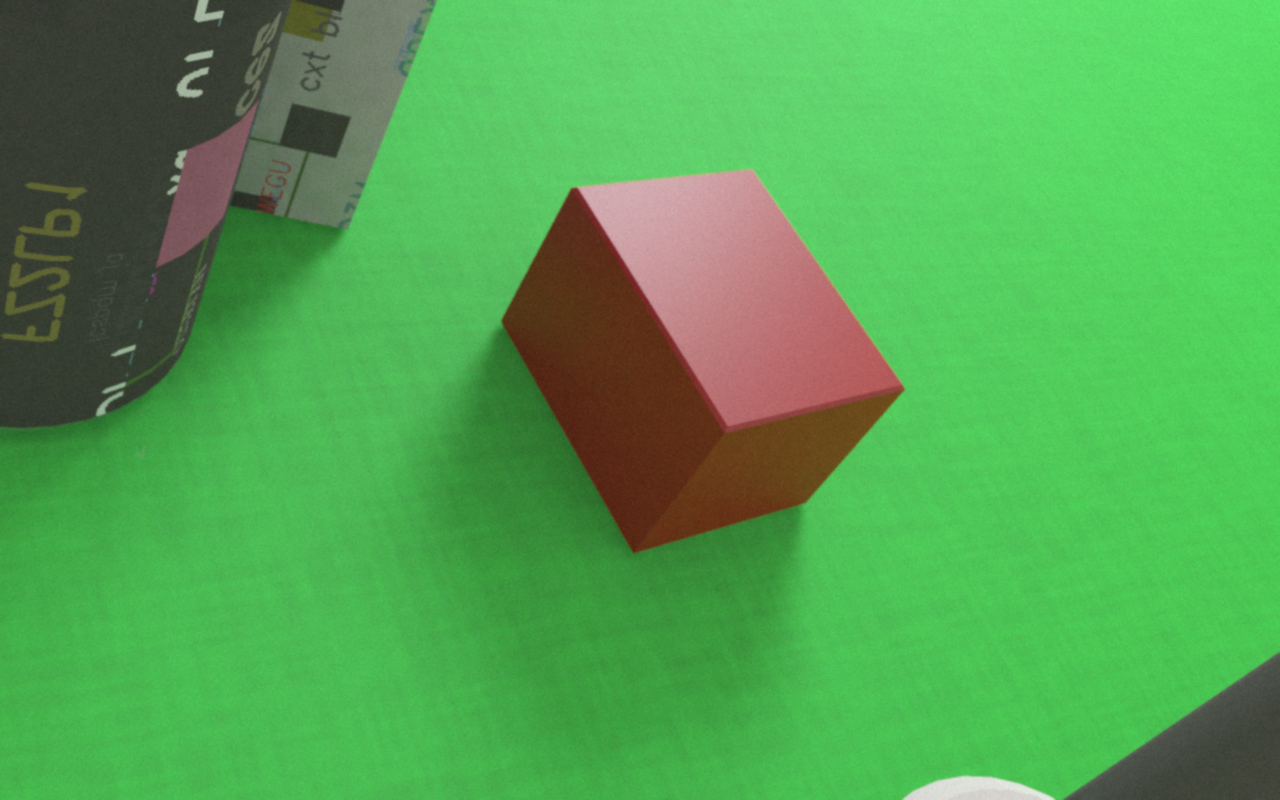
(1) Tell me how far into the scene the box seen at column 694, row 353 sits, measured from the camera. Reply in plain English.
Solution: Roughly 276 millimetres.
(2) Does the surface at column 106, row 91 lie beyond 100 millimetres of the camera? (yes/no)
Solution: yes
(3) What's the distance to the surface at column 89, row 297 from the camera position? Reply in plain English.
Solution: I'd say 232 millimetres.
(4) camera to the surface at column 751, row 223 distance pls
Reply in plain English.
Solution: Approximately 308 millimetres.
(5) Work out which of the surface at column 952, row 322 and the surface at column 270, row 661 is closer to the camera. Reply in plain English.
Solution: The surface at column 270, row 661 is the nearer one.
